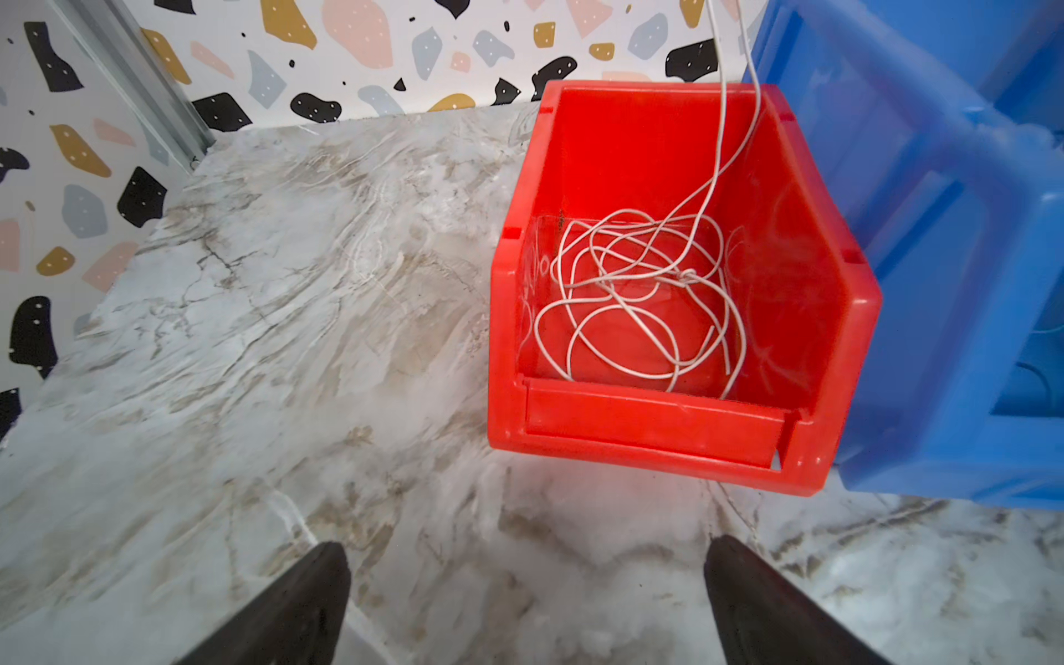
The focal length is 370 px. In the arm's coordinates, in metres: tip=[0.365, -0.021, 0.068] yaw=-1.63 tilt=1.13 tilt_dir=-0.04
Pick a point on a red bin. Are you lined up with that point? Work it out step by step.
Red bin: pixel (650, 425)
Spot straight below the gripper: (533, 589)
Gap right in the picture ≈ 0.043 m
Gap up in the picture ≈ 0.040 m
Picture right, in the arm's axes = (cos(yaw), sin(yaw)) = (cos(-1.63), sin(-1.63)) = (-0.059, -0.998)
Picture up, in the arm's axes = (-sin(yaw), cos(yaw)) = (0.998, -0.059)
Move = gap right × picture right + gap up × picture up = 0.043 × (-0.059, -0.998) + 0.040 × (0.998, -0.059) = (0.037, -0.045) m
Goal = tip + move = (0.365, -0.021) + (0.037, -0.045) = (0.402, -0.066) m
Length of the move = √(0.037² + (-0.045)²) = 0.058 m
Lined up (within 0.02 m)? 0.058 ≥ 0.02, so no
